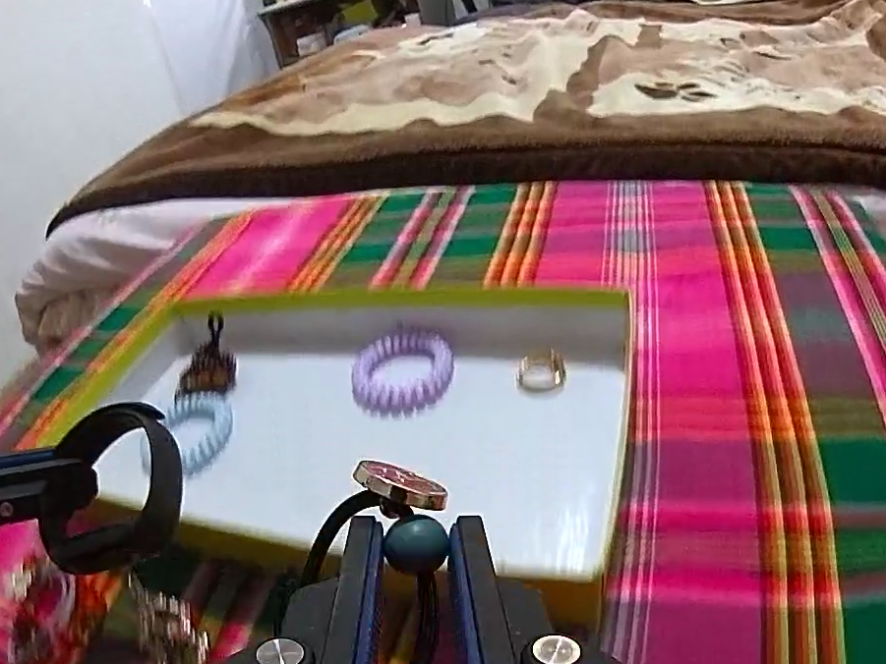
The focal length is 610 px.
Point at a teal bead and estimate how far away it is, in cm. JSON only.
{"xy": [416, 542], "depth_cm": 11.1}
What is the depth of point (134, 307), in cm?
45.2
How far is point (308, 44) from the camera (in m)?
2.312
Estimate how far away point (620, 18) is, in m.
1.375
